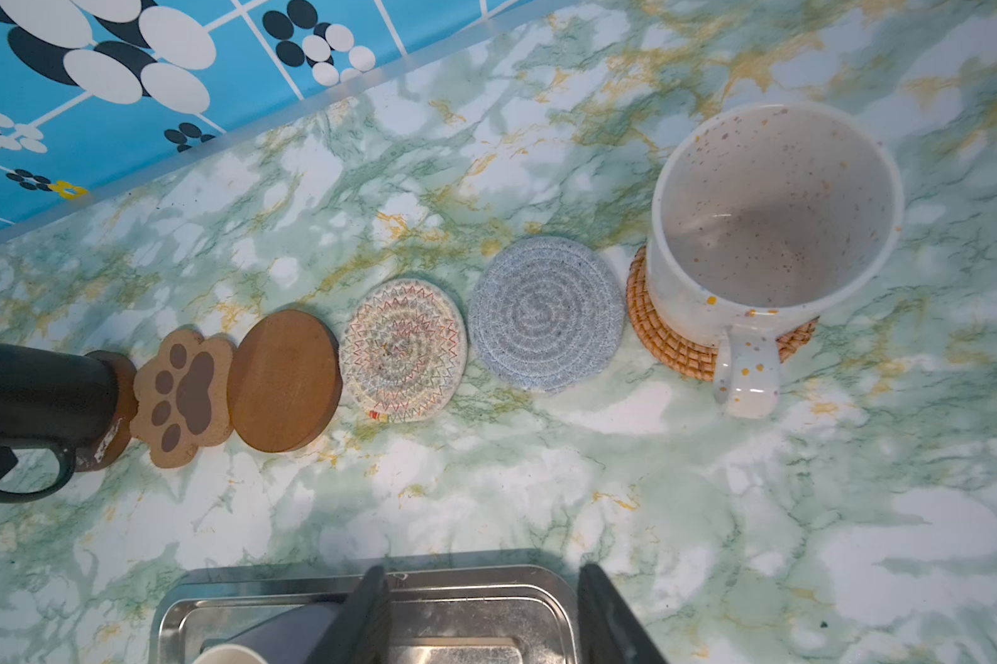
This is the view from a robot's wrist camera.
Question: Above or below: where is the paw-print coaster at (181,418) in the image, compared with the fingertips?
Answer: above

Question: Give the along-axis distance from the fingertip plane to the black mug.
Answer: ~21.3 centimeters

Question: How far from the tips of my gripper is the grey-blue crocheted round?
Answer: ~21.9 centimeters

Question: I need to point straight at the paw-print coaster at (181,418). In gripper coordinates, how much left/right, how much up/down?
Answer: left 26.0 centimeters, down 13.1 centimeters

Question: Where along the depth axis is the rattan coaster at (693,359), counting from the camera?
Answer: ~26.0 centimeters

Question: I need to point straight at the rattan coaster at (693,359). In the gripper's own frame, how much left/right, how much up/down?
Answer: right 13.5 centimeters, down 3.3 centimeters

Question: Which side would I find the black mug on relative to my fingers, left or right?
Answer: left

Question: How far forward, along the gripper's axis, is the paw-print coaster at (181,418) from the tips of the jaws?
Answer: ~24.5 centimeters

